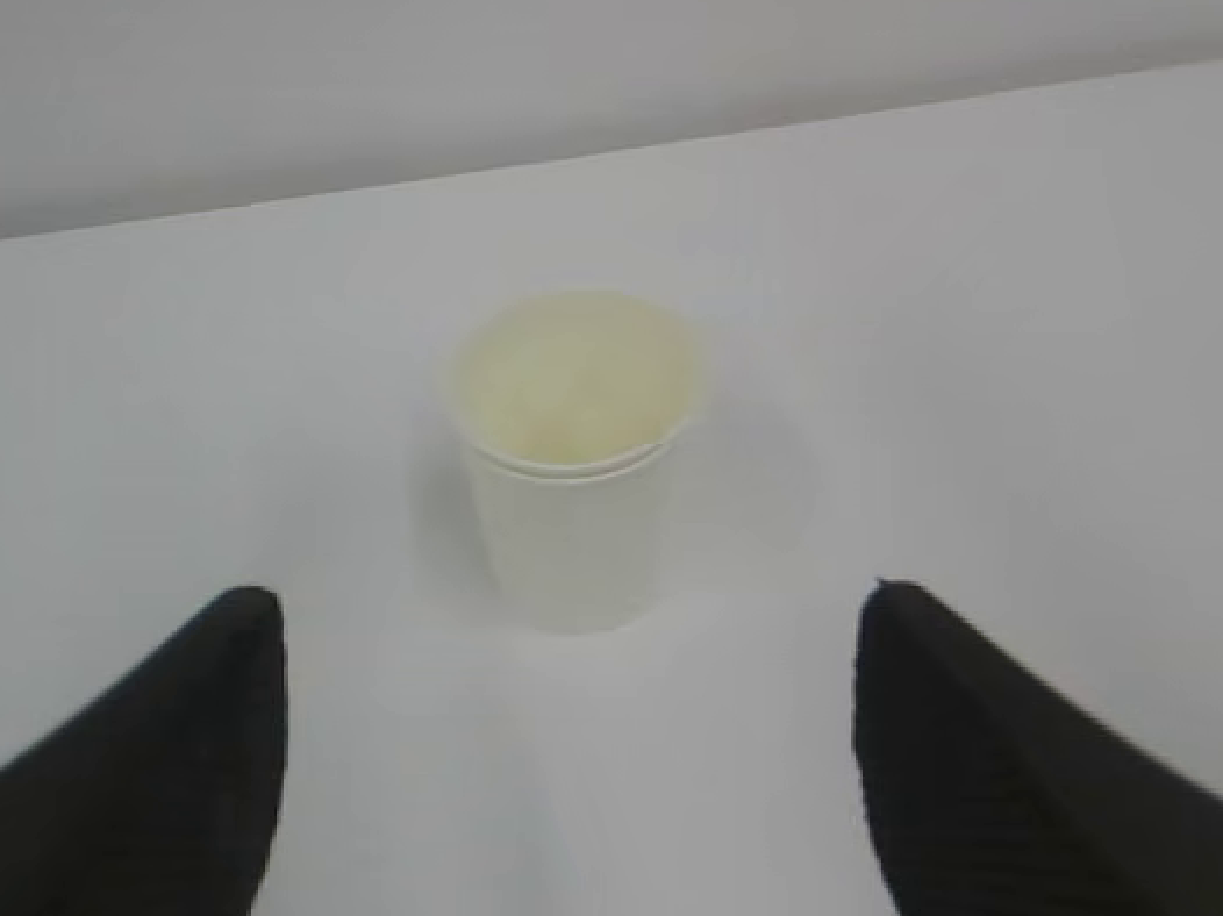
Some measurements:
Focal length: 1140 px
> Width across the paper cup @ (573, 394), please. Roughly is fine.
around 6 centimetres
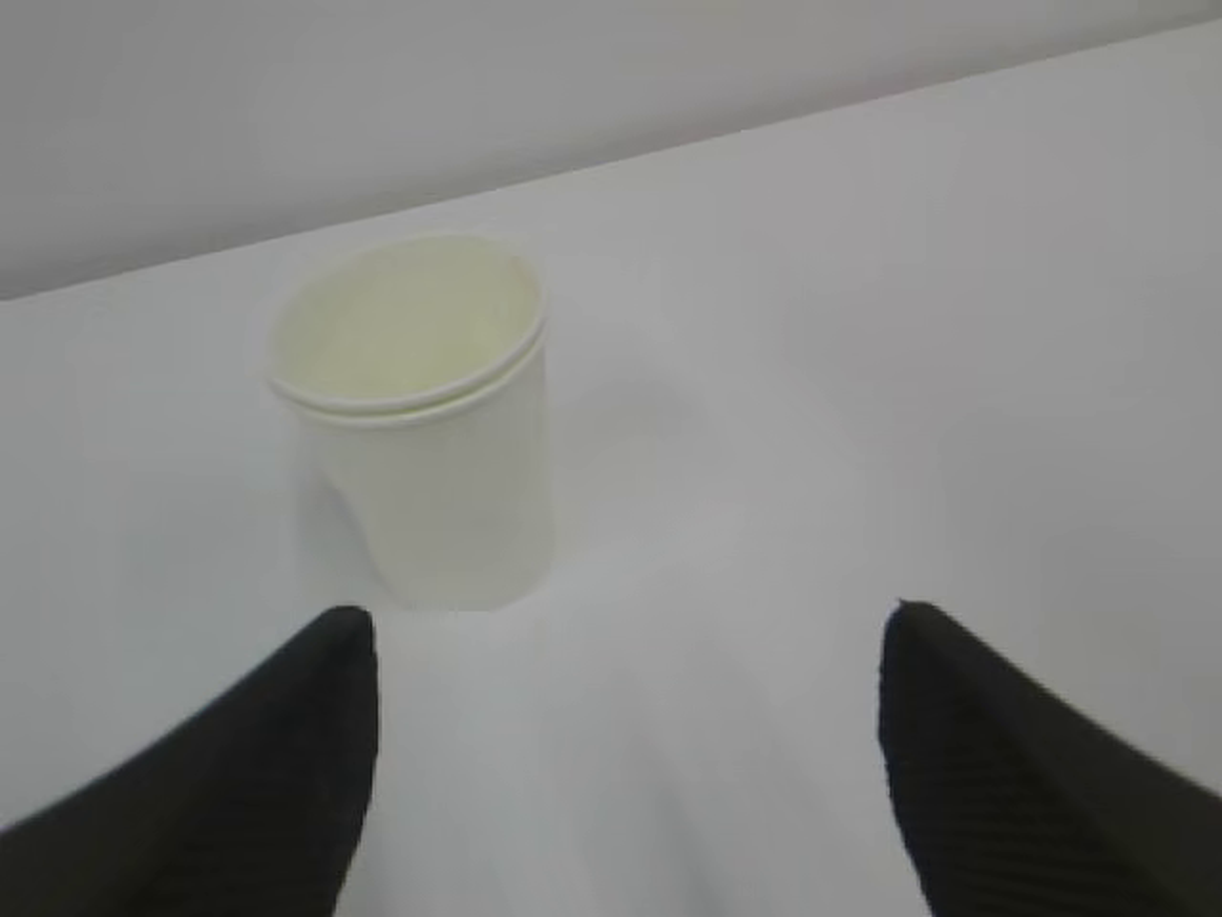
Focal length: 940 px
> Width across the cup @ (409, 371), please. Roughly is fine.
around 6 centimetres
